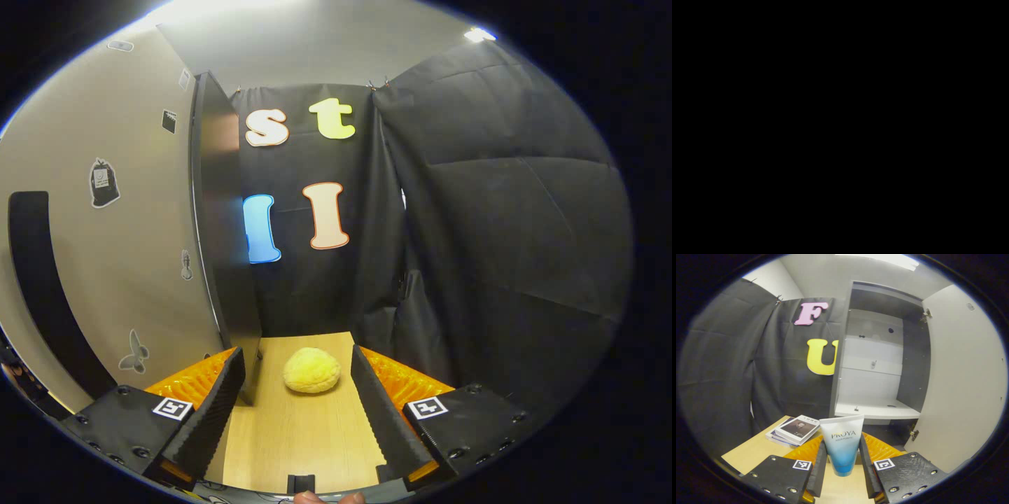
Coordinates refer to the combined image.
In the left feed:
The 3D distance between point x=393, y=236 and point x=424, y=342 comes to fifty-one centimetres.
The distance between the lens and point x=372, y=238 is ninety-three centimetres.
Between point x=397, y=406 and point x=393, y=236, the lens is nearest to point x=397, y=406.
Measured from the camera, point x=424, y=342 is seventy-eight centimetres away.
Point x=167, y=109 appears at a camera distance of eighteen centimetres.
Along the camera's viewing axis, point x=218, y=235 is thirty-nine centimetres out.
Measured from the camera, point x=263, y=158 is eighty-one centimetres away.
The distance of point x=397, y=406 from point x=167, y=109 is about forty-three centimetres.
